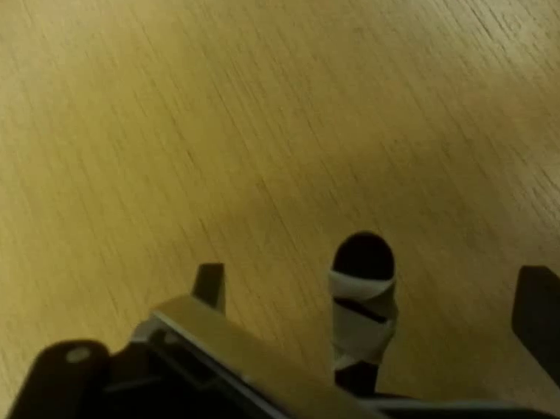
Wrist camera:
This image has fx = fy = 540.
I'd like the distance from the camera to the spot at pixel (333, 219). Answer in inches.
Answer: Roughly 9.9 in
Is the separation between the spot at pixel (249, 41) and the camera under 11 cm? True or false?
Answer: False
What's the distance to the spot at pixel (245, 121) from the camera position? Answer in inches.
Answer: Roughly 10.6 in
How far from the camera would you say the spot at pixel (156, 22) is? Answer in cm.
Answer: Roughly 28.7 cm
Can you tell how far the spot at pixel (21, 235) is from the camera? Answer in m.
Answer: Roughly 0.281 m
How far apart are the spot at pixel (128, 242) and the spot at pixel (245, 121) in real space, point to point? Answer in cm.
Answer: Roughly 8.4 cm
